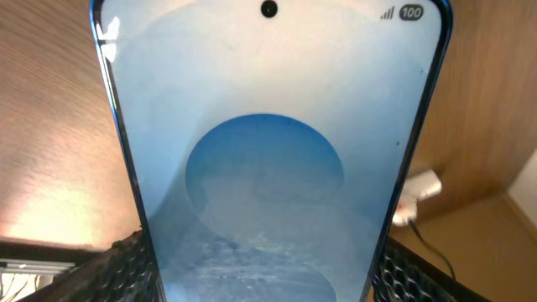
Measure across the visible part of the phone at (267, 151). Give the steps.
Real size ≈ 7.4 cm
Endpoints: (123, 151), (412, 151)
Apparent size = 412 - 123 = 289 px
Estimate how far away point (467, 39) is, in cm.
24.5
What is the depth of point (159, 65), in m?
0.060
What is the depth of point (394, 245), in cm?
8.2
